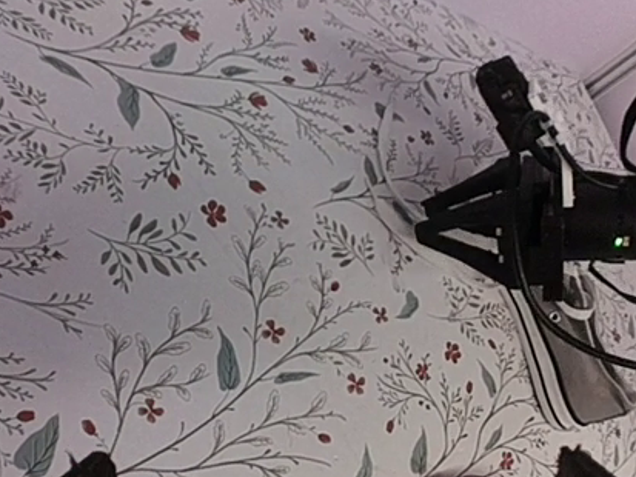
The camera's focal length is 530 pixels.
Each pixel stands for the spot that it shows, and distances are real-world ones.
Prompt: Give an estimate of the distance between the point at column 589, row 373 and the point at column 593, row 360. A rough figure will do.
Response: Somewhere around 1 centimeter.

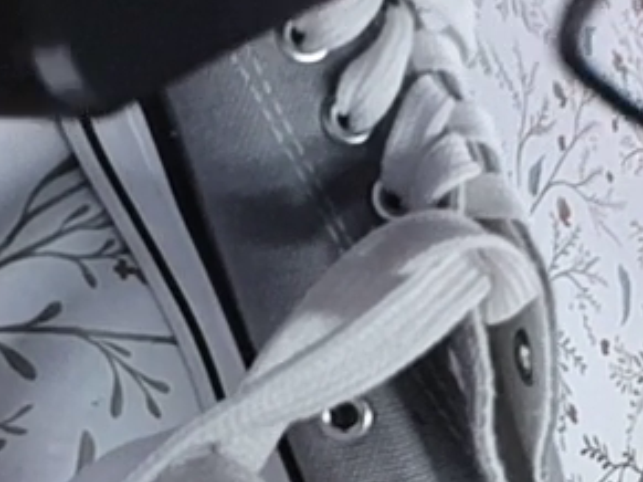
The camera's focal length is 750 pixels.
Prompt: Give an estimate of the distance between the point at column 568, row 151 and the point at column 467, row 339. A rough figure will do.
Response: Somewhere around 21 centimeters.

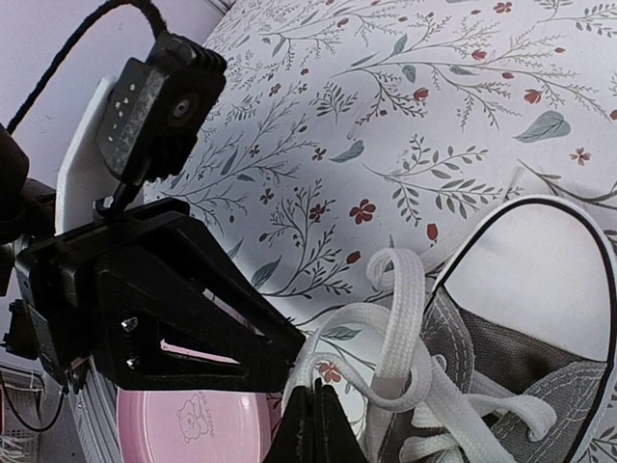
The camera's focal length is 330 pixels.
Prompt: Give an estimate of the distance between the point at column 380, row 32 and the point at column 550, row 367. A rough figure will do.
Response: Somewhere around 29 centimeters.

